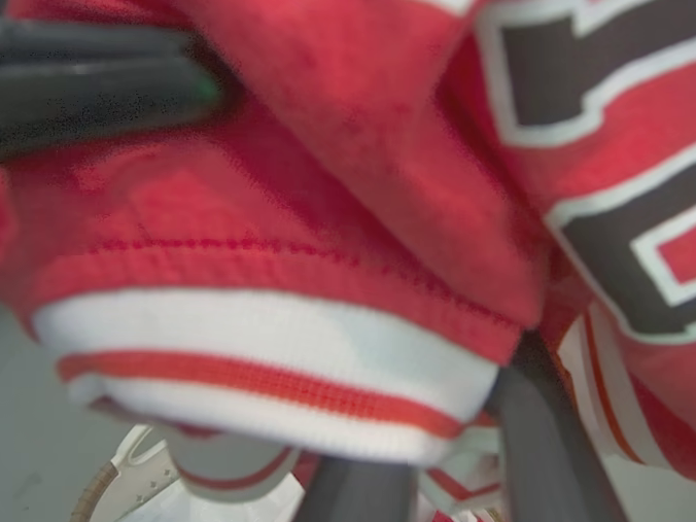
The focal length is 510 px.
Question: Find the depth of the surface at (665, 323). (Unit: mm)
Answer: 60 millimetres.

Question: What's the depth of the surface at (331, 50) in this frame? (Unit: mm)
Answer: It's roughly 51 millimetres from the lens.

Question: depth from camera for the surface at (47, 305)
(Unit: mm)
Answer: Its depth is about 71 millimetres.

